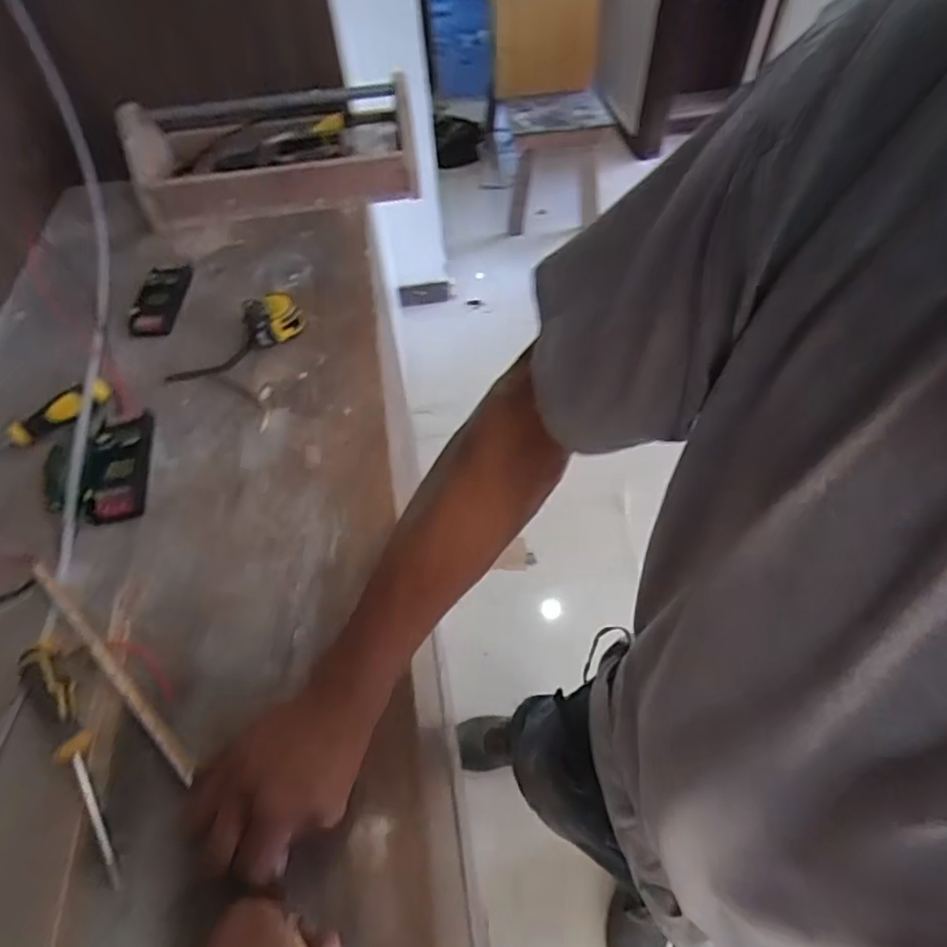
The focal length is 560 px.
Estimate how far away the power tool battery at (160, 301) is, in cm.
79.5
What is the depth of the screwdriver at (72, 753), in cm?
44.1
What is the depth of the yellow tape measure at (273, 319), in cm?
75.0
